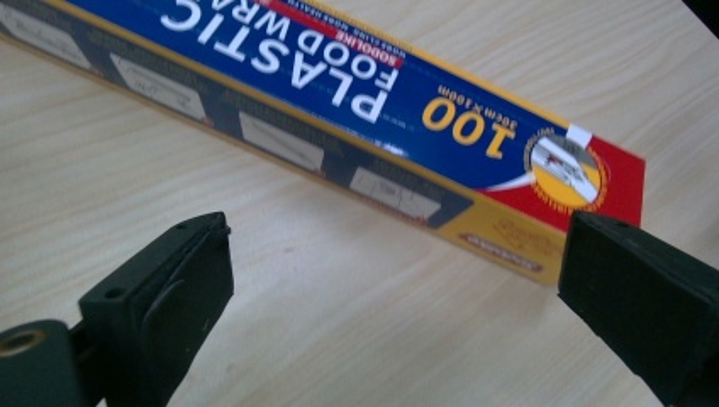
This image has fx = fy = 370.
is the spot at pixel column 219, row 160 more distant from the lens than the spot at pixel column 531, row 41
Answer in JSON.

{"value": false}

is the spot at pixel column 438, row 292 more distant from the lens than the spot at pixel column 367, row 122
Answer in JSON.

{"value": true}

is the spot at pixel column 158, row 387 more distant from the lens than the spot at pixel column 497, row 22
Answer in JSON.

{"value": false}

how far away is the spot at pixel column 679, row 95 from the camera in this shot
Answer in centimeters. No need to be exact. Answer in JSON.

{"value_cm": 26}

